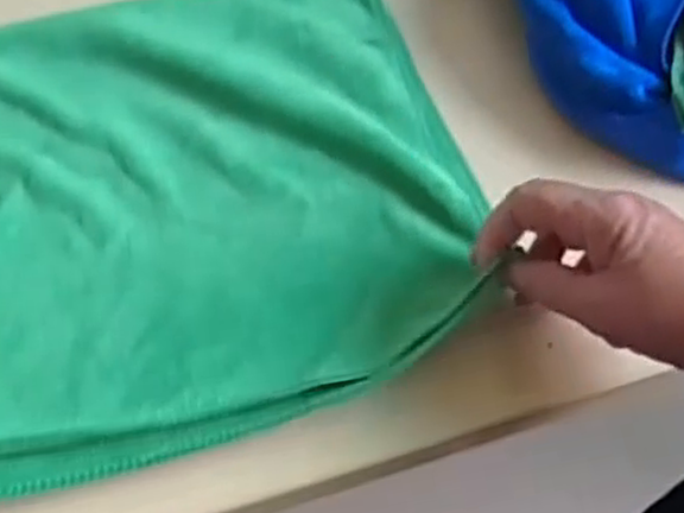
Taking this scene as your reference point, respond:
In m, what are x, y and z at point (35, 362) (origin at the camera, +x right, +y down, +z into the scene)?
(-0.151, 0.052, 0.436)

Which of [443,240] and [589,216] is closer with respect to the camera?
[589,216]

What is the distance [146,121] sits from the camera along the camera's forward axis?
0.518 meters

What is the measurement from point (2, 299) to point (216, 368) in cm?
12.0

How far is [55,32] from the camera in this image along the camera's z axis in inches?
21.88

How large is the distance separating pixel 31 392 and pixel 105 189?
0.123 metres

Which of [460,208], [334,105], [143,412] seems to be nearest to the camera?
[143,412]

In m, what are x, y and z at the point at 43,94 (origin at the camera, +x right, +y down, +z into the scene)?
(-0.182, -0.098, 0.530)

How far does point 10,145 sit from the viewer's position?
513mm

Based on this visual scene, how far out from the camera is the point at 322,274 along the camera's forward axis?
464mm

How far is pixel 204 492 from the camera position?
1.448 feet

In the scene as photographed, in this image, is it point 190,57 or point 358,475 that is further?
point 190,57

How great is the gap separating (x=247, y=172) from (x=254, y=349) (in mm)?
110

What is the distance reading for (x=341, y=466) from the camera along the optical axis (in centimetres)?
44.7

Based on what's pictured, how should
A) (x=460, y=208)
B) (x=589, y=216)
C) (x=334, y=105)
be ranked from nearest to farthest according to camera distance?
(x=589, y=216), (x=460, y=208), (x=334, y=105)

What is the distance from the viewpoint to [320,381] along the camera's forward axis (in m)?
0.428

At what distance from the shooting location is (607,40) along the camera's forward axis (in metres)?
0.507

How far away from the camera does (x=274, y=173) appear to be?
49.9 cm

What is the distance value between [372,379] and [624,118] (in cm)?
20.6

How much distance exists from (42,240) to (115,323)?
0.068m

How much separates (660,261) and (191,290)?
22.7cm

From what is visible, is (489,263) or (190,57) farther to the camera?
(190,57)

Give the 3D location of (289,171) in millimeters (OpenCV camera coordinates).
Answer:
(-30, -48, 499)
